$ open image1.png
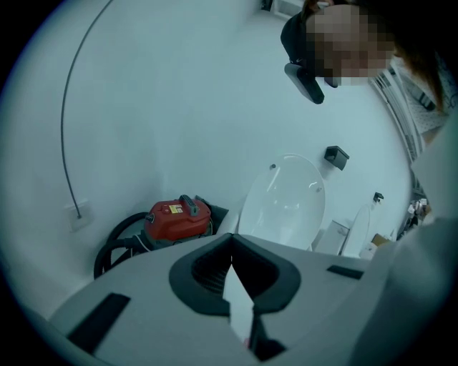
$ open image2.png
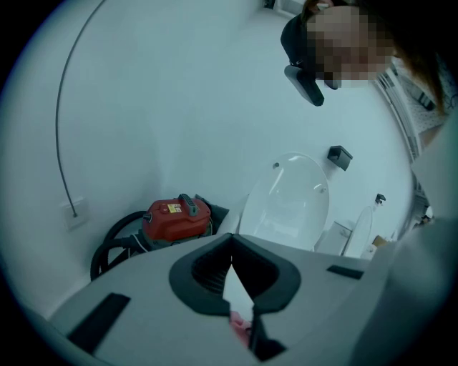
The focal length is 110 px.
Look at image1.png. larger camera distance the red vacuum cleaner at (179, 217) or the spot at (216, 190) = spot at (216, 190)
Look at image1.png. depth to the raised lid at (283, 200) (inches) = 15
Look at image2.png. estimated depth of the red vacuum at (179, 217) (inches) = 15
